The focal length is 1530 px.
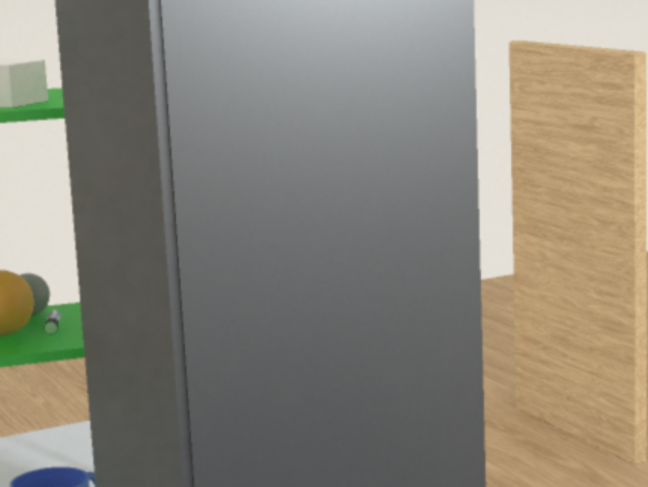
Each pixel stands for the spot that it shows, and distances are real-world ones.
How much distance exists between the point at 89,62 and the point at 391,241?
29.2cm

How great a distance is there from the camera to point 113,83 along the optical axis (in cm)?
119.2

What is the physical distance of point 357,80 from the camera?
1.15 metres

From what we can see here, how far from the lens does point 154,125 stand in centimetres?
110.5

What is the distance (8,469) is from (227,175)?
102.0 centimetres

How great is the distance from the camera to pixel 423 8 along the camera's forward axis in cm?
116.0

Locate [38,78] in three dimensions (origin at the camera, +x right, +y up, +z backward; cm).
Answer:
(-29.6, 17.1, -159.6)

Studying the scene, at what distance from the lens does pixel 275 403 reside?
1169 mm

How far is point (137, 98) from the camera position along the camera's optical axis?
113.5 centimetres

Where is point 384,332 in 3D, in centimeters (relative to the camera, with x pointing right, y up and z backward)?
(4.7, -7.0, -119.5)

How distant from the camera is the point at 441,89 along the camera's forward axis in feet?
3.87

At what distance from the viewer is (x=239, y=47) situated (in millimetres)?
1108

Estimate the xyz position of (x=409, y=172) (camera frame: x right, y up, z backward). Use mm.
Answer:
(66, 55, -1180)

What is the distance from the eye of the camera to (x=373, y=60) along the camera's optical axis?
3.778 feet
